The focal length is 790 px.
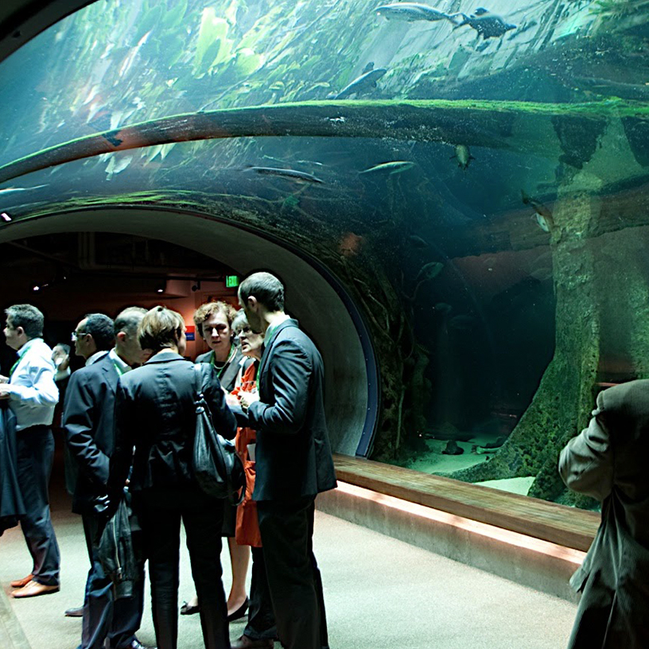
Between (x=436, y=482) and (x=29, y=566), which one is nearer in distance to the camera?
(x=29, y=566)

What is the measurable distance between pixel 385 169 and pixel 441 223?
1597 mm

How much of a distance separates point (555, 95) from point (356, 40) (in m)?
2.03

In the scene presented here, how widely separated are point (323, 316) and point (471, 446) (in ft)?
10.2

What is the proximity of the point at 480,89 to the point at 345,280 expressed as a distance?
4.98m

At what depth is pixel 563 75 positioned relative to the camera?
6.96 m

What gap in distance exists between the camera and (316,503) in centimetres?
976

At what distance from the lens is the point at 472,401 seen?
38.6 feet

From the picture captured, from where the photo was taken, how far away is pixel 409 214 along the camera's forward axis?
10661mm

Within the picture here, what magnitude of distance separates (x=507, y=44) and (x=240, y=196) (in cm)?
451

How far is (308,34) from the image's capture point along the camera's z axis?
6.19m

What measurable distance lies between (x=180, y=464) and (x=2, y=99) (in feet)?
7.49

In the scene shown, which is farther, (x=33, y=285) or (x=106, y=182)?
(x=33, y=285)

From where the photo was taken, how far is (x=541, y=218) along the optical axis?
32.3ft

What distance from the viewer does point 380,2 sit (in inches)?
241

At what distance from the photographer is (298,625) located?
3829 millimetres

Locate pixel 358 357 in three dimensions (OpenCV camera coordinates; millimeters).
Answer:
(528, 515, 12364)

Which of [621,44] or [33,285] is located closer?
[621,44]

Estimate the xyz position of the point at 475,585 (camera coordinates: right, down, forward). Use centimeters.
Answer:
(117, 202, 611)

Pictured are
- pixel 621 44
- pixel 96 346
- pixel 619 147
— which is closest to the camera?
pixel 96 346

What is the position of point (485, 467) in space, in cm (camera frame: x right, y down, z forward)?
(230, 204, 1130)

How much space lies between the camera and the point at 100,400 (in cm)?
467

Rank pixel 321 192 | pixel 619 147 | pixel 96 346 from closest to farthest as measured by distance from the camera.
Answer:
pixel 96 346
pixel 619 147
pixel 321 192
